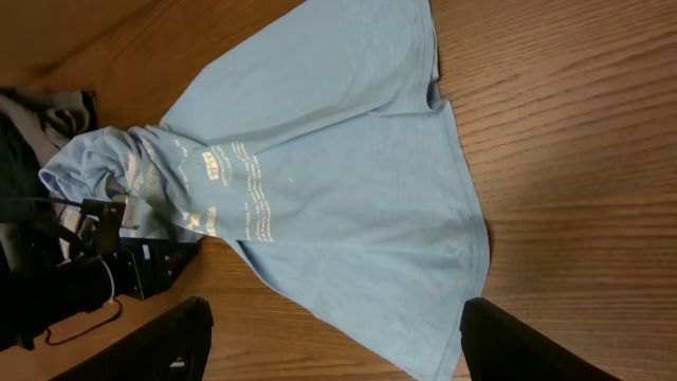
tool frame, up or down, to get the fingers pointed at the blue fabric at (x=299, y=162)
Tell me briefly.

It's down.

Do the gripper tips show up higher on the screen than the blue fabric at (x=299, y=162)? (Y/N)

N.

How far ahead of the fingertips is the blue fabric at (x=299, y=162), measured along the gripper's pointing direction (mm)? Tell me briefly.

326 millimeters from the fingertips.

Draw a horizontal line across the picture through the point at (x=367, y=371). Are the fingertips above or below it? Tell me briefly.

The fingertips appear above the point at (x=367, y=371) in the picture.

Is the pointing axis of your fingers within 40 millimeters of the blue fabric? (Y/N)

N.

